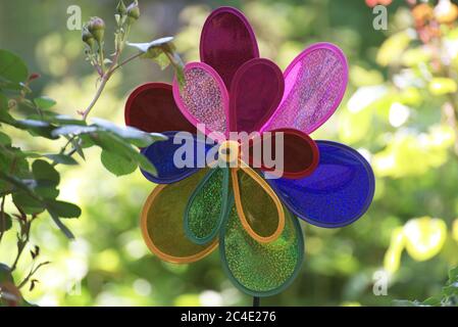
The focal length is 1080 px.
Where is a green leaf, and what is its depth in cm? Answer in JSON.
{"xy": [130, 133], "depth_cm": 91.7}
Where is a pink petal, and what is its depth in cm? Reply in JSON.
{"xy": [311, 89], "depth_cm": 111.7}
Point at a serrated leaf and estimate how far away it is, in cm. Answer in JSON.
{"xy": [122, 149], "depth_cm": 95.8}
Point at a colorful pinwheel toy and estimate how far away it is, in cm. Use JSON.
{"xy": [244, 187], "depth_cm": 111.4}
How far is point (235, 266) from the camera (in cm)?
110.9
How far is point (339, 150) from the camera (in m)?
1.094
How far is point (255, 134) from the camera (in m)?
1.108
